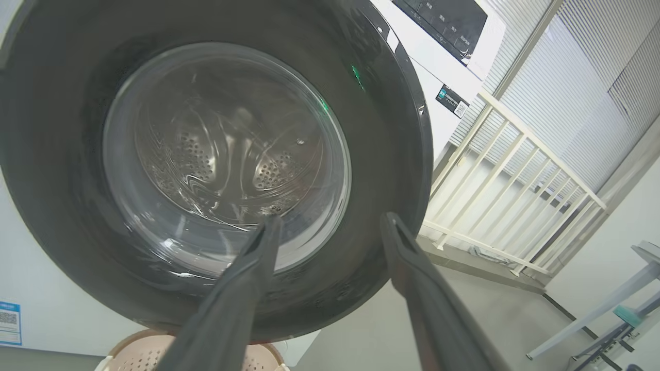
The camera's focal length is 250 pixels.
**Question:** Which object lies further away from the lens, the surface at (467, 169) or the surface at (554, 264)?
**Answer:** the surface at (554, 264)

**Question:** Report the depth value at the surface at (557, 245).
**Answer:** 2.18m

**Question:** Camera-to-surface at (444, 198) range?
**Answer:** 1.69m

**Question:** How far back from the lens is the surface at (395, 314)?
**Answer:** 1.09m

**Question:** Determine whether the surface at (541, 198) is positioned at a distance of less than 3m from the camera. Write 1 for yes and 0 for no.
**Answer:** 1

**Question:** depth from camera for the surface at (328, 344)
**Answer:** 0.76m

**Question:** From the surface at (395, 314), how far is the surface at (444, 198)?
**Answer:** 0.92m

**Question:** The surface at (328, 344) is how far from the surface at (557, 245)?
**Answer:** 2.48m

